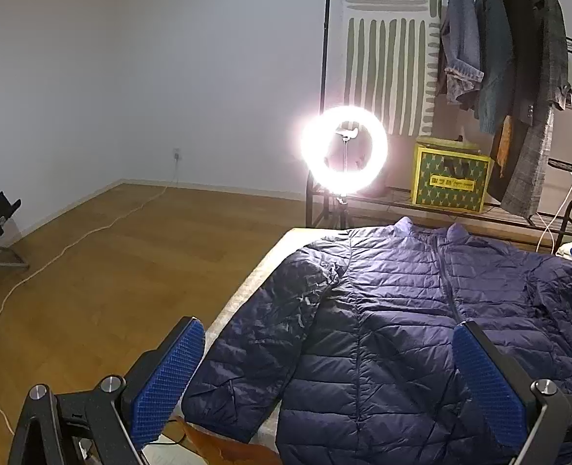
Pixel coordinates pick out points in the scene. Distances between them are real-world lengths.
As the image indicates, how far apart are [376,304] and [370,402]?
0.22 metres

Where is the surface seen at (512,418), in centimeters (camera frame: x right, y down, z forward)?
(7.3, 6.2, 6.3)

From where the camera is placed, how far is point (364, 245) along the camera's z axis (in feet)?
2.54

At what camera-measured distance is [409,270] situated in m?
0.65

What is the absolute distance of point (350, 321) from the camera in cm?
52.8

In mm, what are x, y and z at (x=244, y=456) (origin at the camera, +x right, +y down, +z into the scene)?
(-86, 381, 406)

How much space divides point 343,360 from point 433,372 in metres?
0.15

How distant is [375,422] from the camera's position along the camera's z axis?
33.9 centimetres

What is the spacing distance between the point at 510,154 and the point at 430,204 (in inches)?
17.39

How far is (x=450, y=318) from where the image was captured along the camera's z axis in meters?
0.49

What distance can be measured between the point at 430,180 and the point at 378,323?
2.993 feet

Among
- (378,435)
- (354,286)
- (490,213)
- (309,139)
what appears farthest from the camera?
(490,213)

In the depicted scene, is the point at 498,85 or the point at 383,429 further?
the point at 498,85

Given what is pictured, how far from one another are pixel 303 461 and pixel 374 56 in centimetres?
127.4

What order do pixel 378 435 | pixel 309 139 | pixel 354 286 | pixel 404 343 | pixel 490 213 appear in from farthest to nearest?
pixel 490 213, pixel 309 139, pixel 354 286, pixel 404 343, pixel 378 435

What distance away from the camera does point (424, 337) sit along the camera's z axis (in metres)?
0.44

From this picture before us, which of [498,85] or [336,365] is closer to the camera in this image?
[336,365]

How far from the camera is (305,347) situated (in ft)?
1.59

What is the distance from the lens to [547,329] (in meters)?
0.42

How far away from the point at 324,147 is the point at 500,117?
0.65 m

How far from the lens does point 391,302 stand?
1.824 feet

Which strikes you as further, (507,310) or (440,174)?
(440,174)

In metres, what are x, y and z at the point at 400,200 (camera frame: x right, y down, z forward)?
(0.532, -0.153, 1.319)
